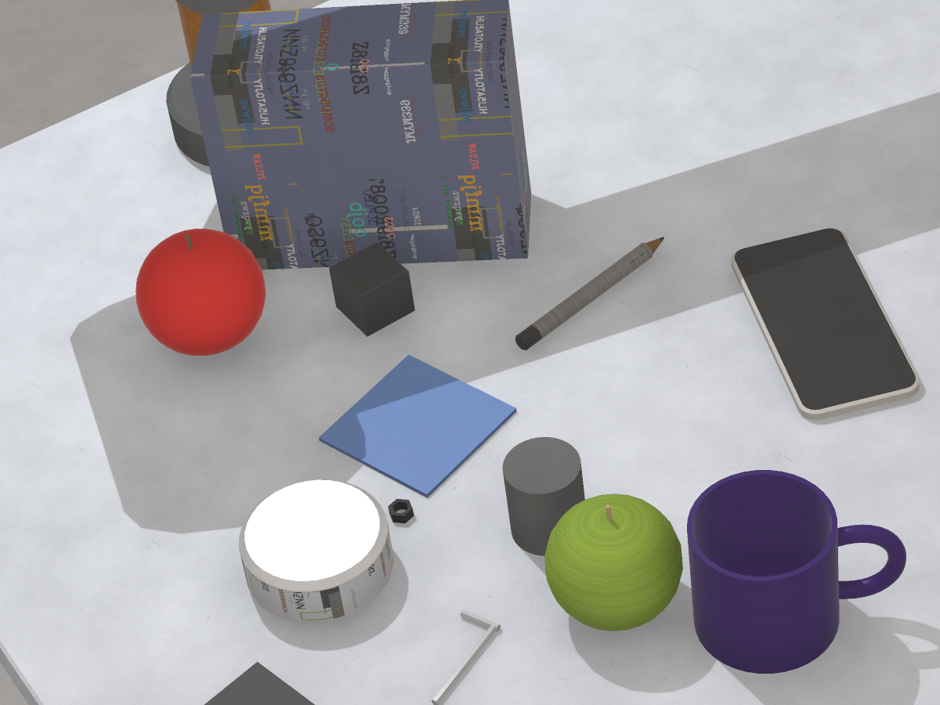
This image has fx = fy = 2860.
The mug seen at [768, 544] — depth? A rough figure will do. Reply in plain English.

The camera's distance to the mug seen at [768, 544] comes out to 159cm.

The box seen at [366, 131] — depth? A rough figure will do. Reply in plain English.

The camera's distance to the box seen at [366, 131] comes out to 175cm.

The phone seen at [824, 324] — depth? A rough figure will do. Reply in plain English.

The camera's distance to the phone seen at [824, 324] comes out to 173cm.

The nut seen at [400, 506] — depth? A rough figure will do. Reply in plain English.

The camera's distance to the nut seen at [400, 506] comes out to 167cm.

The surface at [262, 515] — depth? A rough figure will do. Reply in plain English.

The camera's distance to the surface at [262, 515] comes out to 163cm.

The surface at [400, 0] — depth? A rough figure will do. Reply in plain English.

The camera's distance to the surface at [400, 0] comes out to 202cm.

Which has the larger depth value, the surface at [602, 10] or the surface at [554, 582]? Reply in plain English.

Comparing the surface at [602, 10] with the surface at [554, 582], the object at greater depth is the surface at [602, 10].

